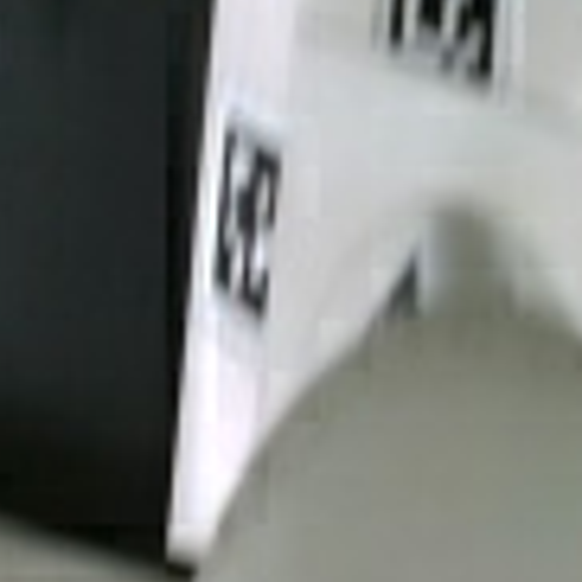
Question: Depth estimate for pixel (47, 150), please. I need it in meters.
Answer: 0.215m

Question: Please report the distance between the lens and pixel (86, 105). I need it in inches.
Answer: 8.4in

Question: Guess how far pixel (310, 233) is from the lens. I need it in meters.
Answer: 0.151m

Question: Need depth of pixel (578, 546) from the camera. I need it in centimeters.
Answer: 8.0cm

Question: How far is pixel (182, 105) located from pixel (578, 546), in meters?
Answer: 0.144m

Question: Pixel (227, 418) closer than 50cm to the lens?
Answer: Yes

